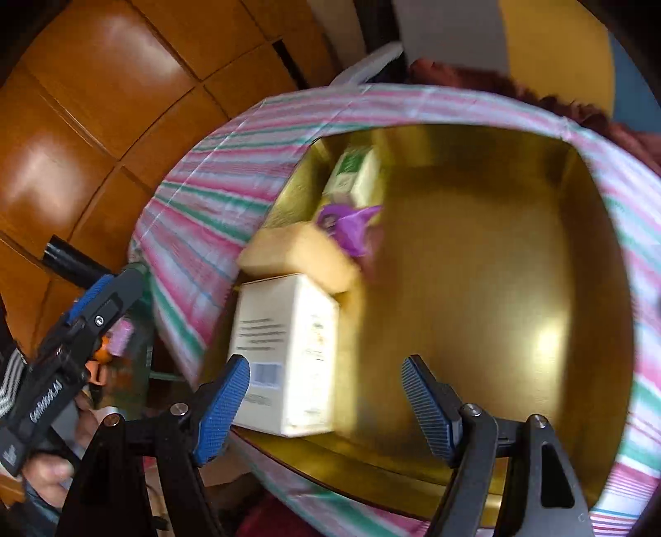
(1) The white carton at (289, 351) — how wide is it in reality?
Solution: Around 7.3 cm, I'd say.
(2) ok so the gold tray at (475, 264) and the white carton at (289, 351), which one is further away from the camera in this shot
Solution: The farther one is the gold tray.
